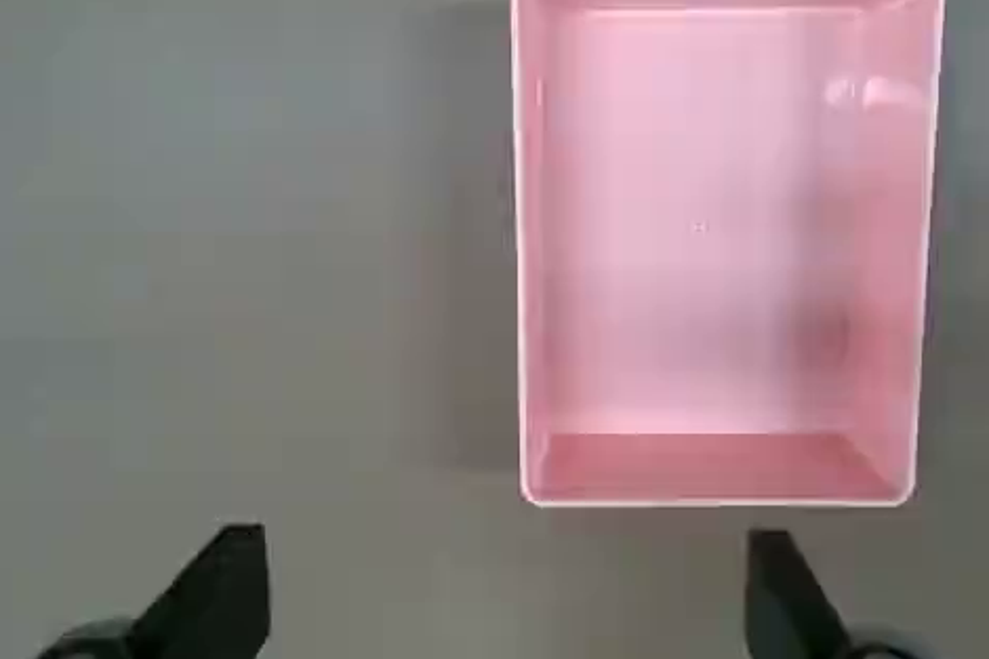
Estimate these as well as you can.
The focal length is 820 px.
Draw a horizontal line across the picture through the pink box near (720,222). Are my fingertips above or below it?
below
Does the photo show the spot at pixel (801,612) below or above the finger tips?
below
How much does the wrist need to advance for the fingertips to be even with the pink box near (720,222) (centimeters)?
43.2 centimeters
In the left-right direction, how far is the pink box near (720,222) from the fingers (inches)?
right: 4.6 inches
